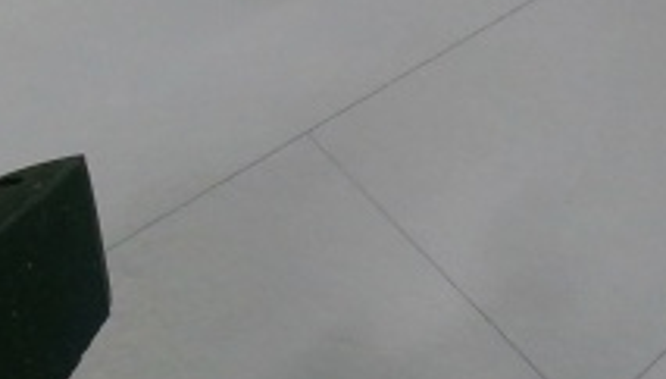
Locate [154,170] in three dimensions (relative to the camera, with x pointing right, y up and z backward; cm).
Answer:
(-4.3, 0.4, -16.5)

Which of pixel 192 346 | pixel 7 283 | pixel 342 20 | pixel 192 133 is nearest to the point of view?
pixel 7 283

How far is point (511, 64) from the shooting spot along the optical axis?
185 millimetres

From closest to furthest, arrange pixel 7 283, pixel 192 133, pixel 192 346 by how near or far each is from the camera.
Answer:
pixel 7 283 → pixel 192 346 → pixel 192 133

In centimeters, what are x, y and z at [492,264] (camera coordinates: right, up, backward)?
(3.5, -1.7, -14.9)

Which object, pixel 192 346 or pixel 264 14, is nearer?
pixel 192 346

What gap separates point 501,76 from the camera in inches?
7.18

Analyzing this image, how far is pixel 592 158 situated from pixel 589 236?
0.023m

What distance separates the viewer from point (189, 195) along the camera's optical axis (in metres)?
0.161

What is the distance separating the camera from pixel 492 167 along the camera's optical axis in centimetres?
16.5

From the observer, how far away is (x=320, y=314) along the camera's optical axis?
14.2 centimetres

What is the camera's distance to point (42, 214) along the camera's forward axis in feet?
0.269

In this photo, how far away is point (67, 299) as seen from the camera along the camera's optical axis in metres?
0.086

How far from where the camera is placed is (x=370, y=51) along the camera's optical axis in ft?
0.617

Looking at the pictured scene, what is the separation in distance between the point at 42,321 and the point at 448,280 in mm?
89

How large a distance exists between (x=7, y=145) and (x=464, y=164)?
11.2 centimetres

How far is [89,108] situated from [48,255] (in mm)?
103

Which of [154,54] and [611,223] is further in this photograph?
[154,54]

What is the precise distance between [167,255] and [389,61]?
7.9 cm

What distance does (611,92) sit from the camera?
179 mm

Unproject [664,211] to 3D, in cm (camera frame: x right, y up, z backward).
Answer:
(7.8, -0.5, -15.7)

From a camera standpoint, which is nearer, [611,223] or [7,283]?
[7,283]
